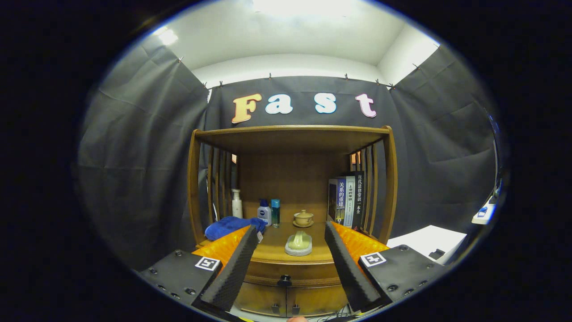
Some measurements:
* **the white pump bottle at 237,203 z-depth:** 592 millimeters.
* **farther of the countertop at 272,252 and pixel 320,81:** Pixel 320,81.
* **the saucer at 298,225 distance from lens:** 587 millimeters.
* **pixel 388,206 vs the blue cloth at 230,226 farther:** The blue cloth at 230,226.
